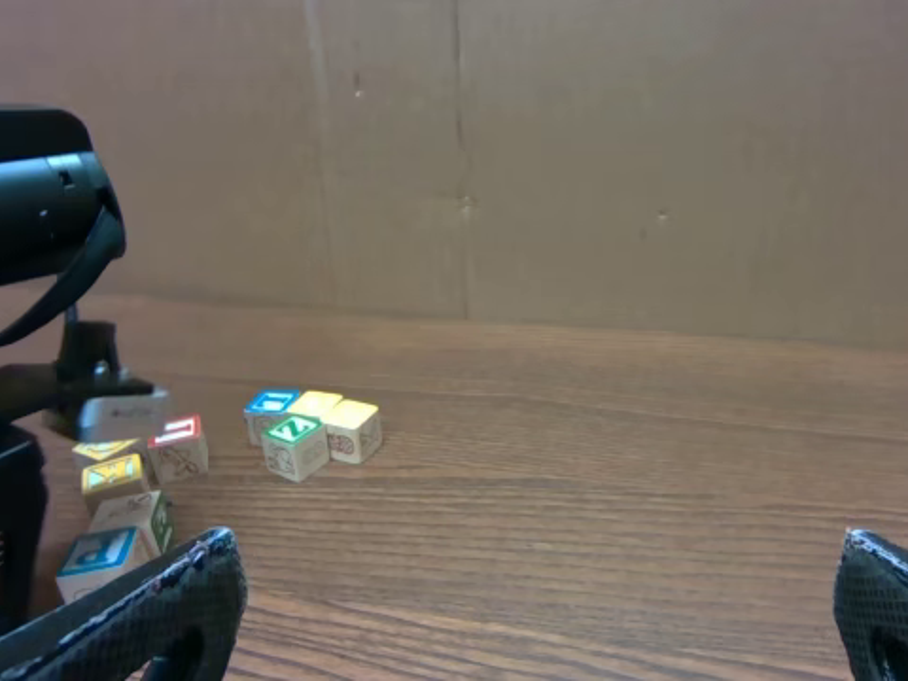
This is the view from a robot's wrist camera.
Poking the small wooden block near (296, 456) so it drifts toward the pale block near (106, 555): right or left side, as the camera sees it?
Right.
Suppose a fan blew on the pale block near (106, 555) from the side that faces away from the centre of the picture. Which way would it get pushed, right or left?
Right.
